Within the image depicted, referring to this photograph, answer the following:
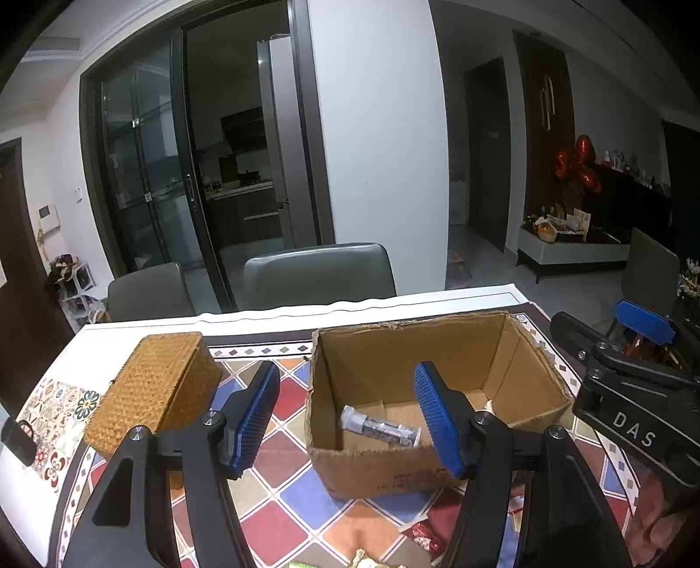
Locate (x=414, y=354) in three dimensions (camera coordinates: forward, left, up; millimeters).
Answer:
(309, -81, -68)

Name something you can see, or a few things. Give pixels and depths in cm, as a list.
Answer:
- wicker basket [153,389]: 29.8 cm
- dark snack tube [379,429]: 30.3 cm
- cardboard box [385,350]: 30.5 cm

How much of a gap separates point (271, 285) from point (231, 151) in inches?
131.12

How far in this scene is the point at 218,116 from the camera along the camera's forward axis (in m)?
2.56

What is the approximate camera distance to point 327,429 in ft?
0.85

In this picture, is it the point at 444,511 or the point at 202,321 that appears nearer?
the point at 444,511

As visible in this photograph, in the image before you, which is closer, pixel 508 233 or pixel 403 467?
pixel 403 467

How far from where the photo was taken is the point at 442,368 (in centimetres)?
32.6

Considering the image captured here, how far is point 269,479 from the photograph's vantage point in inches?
10.93

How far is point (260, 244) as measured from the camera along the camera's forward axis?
10.553 feet

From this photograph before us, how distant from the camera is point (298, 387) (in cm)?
41.7

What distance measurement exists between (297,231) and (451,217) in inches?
97.97

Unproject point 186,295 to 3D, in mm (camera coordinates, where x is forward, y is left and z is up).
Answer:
(722, 492, 4)

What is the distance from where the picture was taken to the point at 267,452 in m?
0.31

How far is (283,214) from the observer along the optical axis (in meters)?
1.52

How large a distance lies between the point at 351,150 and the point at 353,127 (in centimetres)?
11.4

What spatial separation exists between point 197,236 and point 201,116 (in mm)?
2511
